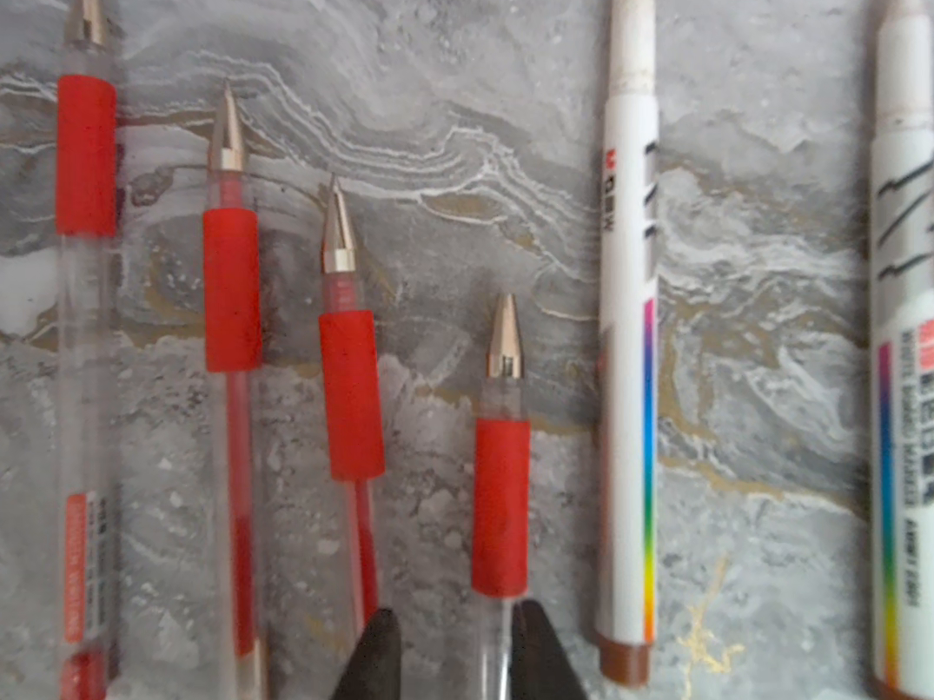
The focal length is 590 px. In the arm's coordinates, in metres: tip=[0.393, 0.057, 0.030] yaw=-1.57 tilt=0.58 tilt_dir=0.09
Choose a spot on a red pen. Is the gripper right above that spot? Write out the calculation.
Red pen: pixel (230, 218)
Going straight down, the gripper lands at: (454, 595)
Offset right in the image ≈ -0.042 m
Offset up in the image ≈ 0.068 m
Image right, in the arm's axes = (cos(yaw), sin(yaw)) = (cos(-1.57), sin(-1.57)) = (0.001, -1.000)
Image up, in the arm's axes = (-sin(yaw), cos(yaw)) = (1.000, 0.001)
Move = offset right × image right + offset up × image up = -0.042 × (0.001, -1.000) + 0.068 × (1.000, 0.001) = (0.068, 0.042) m
Goal = tip + move = (0.393, 0.057) + (0.068, 0.042) = (0.461, 0.099) m
Length of the move = √(0.068² + 0.042²) = 0.080 m
Lined up (within 0.02 m)? 0.080 ≥ 0.02, so no
